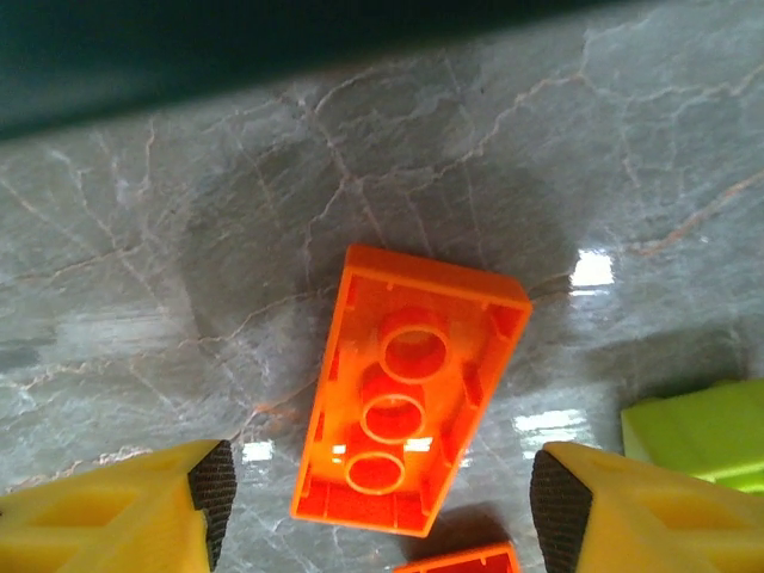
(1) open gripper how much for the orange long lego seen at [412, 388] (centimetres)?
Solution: It measures about 3 cm.
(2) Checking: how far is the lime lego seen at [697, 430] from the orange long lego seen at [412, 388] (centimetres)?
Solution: About 6 cm, straight-line.
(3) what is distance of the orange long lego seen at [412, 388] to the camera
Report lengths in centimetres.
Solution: 9 cm or so.
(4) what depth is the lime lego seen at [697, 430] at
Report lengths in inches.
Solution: The depth is 4 in.
